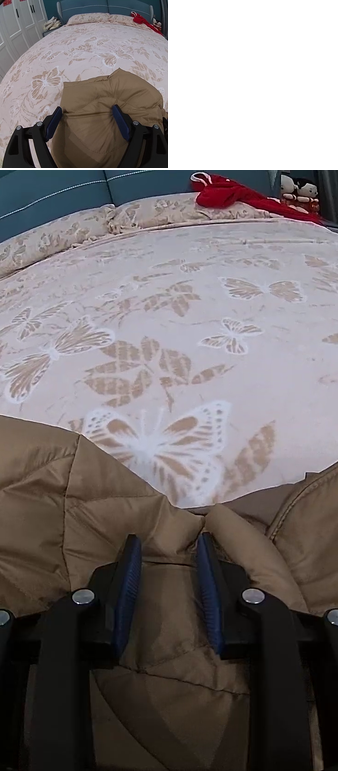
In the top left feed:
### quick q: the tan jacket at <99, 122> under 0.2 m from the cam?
Yes.

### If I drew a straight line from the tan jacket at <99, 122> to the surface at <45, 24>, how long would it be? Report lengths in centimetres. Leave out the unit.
196.6

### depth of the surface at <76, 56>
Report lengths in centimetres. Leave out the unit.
31.8

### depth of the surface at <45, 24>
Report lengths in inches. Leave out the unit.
48.3

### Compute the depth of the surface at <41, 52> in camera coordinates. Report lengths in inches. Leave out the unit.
17.1

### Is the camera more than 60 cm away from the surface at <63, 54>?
No.

